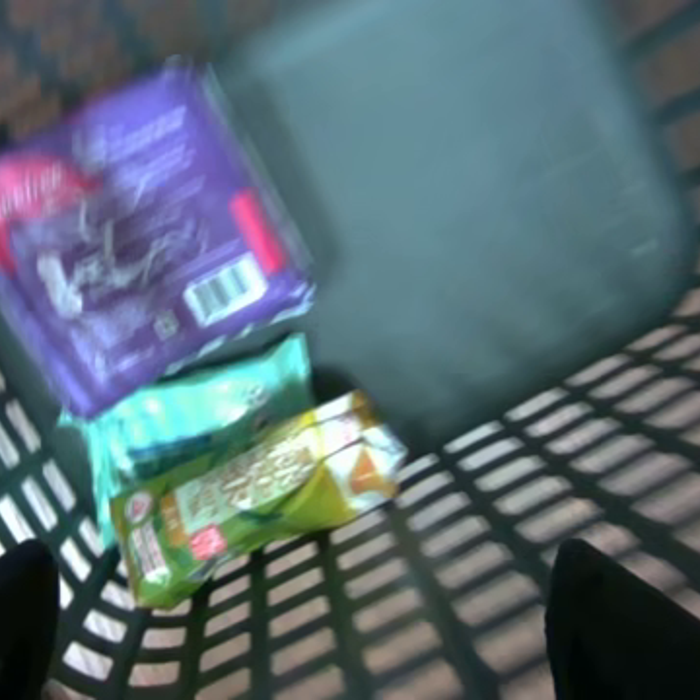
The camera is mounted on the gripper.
In the approach direction, what's the distance between the fingertips and the packet @ x=271, y=492? Round it.
Answer: 6 in
